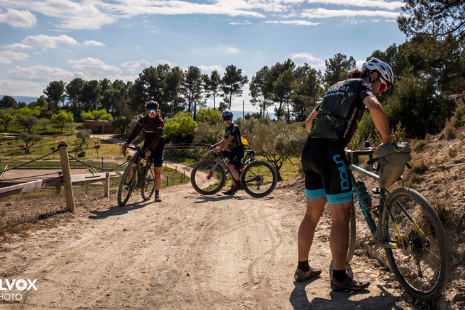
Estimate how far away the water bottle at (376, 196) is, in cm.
304.1
